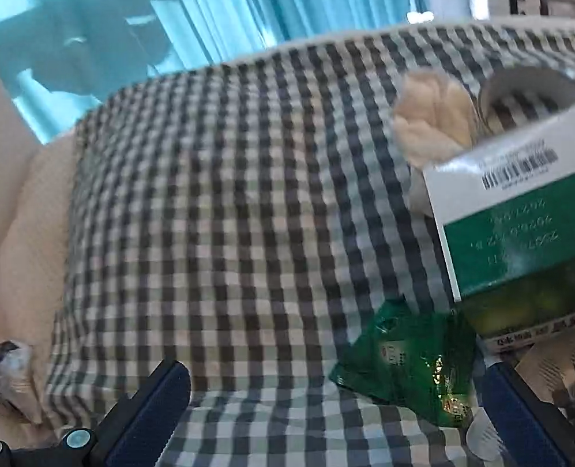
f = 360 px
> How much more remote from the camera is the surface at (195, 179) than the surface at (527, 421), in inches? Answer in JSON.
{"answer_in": 7.8}
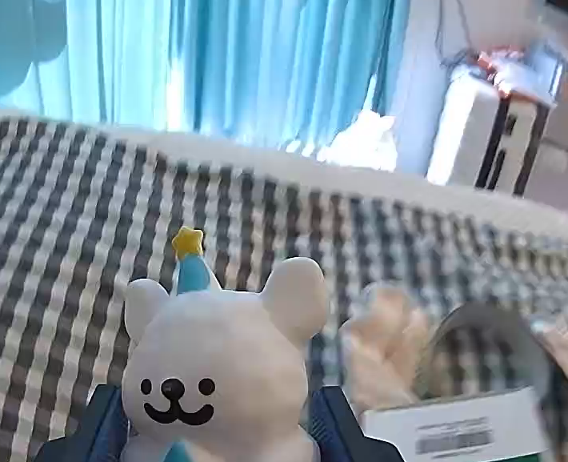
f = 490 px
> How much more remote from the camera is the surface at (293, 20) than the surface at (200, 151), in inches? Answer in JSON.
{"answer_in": 59.2}
